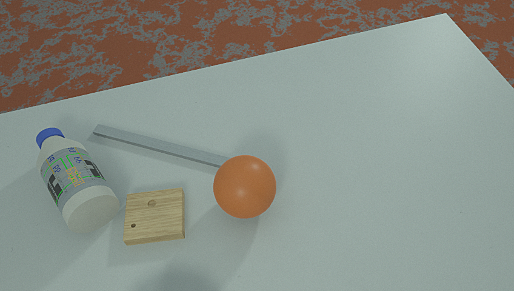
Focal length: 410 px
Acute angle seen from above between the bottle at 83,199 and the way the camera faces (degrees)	33
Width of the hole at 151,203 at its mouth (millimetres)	9
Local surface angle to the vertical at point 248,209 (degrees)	15
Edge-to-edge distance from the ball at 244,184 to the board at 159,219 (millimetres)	40
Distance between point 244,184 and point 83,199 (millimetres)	162
